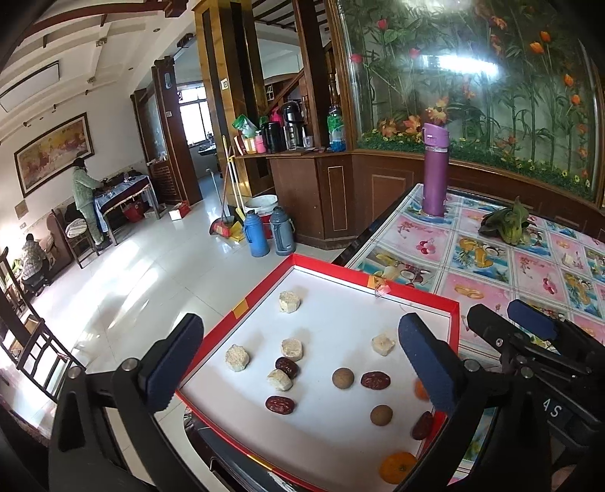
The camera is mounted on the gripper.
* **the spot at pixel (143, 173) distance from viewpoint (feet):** 12.6
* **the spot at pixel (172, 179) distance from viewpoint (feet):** 10.7
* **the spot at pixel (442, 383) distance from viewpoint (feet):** 0.2
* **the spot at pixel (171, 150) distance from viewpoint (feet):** 9.5
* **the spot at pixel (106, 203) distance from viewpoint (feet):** 7.7
